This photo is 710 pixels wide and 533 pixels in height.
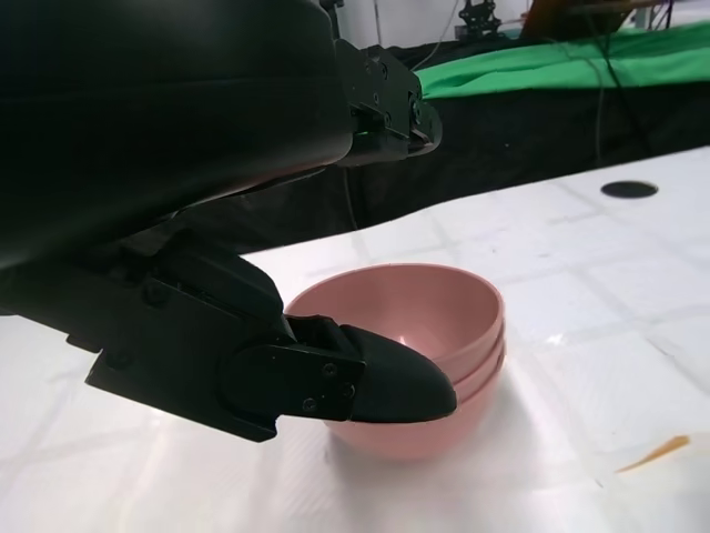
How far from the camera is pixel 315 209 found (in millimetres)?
764

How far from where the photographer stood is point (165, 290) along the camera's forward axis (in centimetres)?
8.4

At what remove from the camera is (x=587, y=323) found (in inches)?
12.67

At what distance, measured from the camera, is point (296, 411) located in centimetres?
9.9

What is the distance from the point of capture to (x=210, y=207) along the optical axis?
29.79 inches

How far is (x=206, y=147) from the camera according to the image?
0.217 ft

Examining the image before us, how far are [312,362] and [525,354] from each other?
9.73 inches

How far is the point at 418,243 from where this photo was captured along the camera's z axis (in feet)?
1.606

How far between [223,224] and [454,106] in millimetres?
440

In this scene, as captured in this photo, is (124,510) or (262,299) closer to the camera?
(262,299)

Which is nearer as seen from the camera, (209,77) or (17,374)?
(209,77)

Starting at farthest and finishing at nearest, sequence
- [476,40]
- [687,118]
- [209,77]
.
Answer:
[476,40] → [687,118] → [209,77]

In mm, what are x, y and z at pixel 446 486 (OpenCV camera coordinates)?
(45, 117, 231)

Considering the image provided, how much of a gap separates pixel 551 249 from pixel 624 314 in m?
0.113

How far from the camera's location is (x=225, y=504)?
0.798ft

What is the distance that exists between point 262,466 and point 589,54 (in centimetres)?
81.8

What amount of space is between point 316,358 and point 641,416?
0.235 meters

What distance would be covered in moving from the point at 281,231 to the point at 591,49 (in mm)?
638

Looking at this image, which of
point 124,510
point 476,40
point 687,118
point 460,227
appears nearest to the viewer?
point 124,510

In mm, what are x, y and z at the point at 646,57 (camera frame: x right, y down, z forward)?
(454, -333, 693)

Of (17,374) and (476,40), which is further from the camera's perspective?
(476,40)

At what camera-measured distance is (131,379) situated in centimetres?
8.4

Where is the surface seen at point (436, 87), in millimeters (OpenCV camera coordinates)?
(126, -299, 730)
